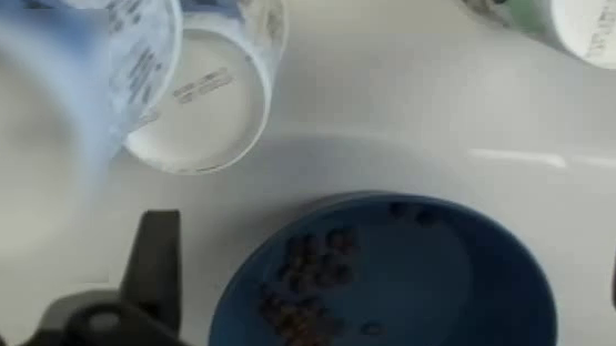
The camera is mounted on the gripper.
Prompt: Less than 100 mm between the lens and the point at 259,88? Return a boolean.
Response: False

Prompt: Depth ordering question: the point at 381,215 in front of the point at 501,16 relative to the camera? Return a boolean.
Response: False

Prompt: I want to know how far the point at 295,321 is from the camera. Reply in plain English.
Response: Estimated at 482 mm.

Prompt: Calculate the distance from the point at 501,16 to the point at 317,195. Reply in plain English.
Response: ~150 mm

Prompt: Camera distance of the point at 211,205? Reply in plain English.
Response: Depth: 449 mm.

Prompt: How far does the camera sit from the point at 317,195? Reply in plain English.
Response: Around 454 mm.

